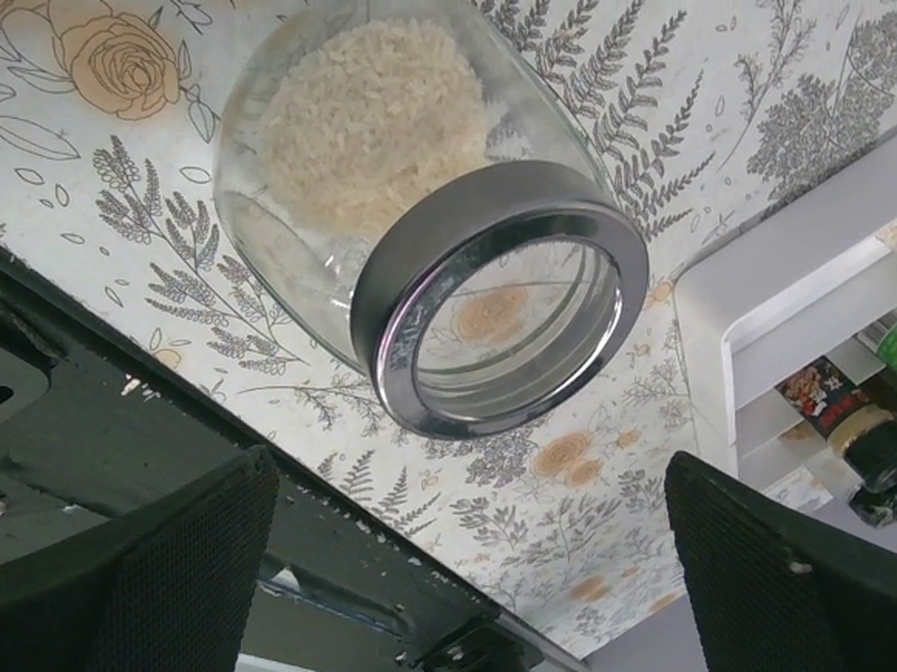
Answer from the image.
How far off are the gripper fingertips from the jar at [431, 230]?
5.3 cm
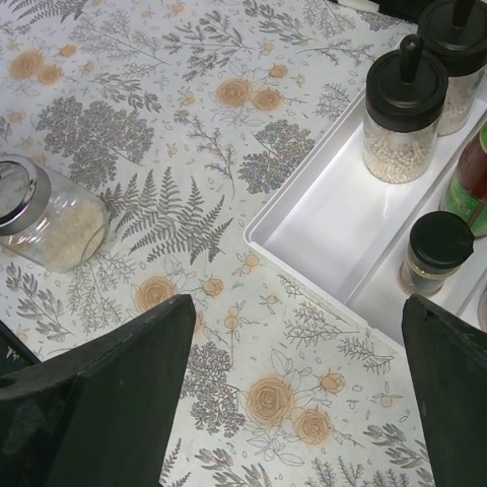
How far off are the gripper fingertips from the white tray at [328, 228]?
27.0 cm
